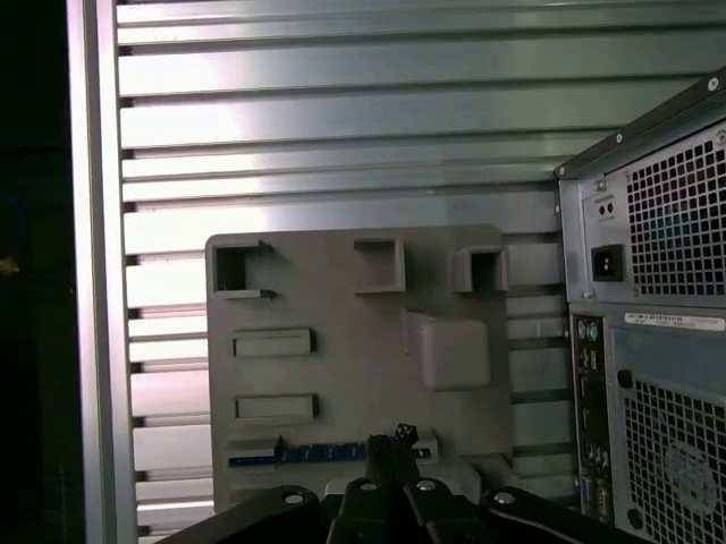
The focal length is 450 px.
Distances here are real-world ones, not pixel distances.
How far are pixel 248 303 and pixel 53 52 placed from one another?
3.858 feet

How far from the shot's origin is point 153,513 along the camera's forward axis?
32.4cm

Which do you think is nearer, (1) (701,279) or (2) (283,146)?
(1) (701,279)

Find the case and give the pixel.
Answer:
(657, 228)

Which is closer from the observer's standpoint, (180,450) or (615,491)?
(615,491)

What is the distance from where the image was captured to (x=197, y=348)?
0.329 metres

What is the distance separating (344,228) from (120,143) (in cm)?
18.0

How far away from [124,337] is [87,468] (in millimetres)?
99

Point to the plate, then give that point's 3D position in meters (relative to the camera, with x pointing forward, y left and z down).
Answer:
(339, 299), at (0.325, 0.016, 0.016)

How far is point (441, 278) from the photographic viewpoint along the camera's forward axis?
328 millimetres

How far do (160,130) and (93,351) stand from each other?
17.1cm

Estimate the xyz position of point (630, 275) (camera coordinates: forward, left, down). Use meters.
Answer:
(0.275, -0.166, -0.001)

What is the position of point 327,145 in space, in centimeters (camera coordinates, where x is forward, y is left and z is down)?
(33.6, 2.6, -9.9)

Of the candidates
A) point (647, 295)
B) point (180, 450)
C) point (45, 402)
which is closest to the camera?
point (647, 295)

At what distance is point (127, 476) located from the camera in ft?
1.067

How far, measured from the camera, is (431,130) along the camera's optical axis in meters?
0.338

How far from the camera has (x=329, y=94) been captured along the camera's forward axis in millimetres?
338

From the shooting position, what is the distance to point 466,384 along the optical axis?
0.188 m

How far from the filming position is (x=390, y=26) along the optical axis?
1.114 ft
